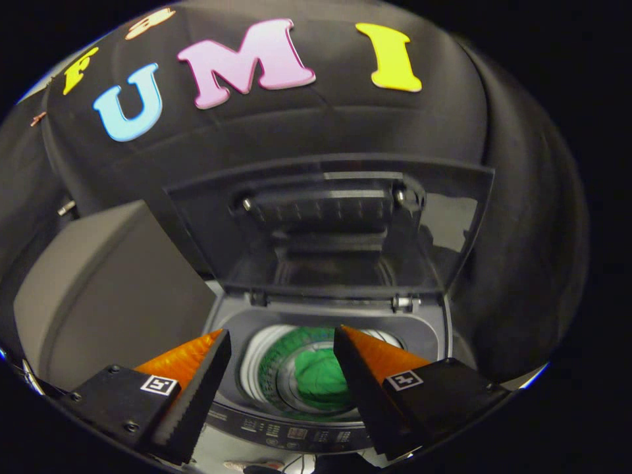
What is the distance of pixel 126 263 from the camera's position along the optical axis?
0.594ft

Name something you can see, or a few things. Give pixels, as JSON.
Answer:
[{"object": "washing machine", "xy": [329, 316]}]

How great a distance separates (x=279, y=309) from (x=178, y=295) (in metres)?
0.158

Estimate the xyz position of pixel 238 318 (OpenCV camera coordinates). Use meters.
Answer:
(-0.119, 0.148, 0.303)

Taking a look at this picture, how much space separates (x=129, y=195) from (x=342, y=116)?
87.4 centimetres

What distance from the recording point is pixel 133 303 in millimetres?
182

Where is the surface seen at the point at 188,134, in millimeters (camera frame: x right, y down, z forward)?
(-378, -378, 515)

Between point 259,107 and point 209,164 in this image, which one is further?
point 209,164

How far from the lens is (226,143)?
1.836 feet

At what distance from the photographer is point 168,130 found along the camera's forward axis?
48.8 centimetres

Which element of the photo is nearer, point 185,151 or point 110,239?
point 110,239

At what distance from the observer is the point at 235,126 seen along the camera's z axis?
0.524 meters

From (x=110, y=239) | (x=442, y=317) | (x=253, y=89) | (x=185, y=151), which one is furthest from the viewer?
(x=185, y=151)

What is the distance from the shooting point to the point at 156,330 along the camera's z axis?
208 millimetres

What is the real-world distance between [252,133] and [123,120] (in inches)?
19.60

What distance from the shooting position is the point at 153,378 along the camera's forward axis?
0.169 ft

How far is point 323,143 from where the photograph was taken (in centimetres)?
58.4

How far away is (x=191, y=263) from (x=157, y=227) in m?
0.835
